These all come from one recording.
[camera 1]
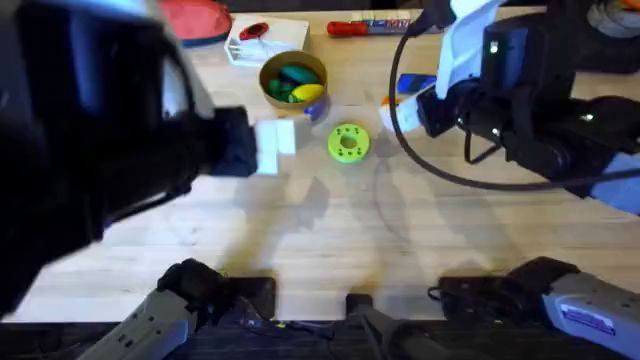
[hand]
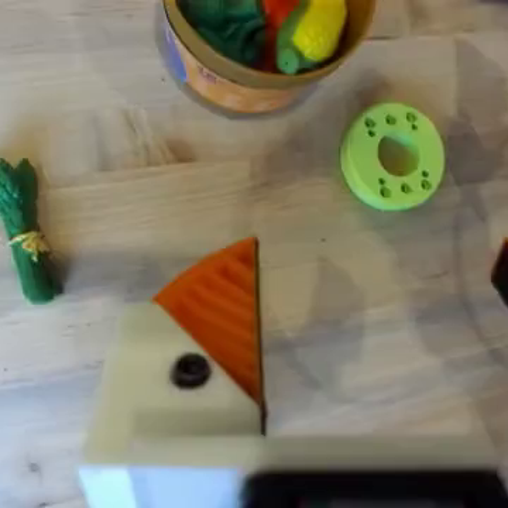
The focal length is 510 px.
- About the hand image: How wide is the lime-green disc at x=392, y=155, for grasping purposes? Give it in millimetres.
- 91 mm.
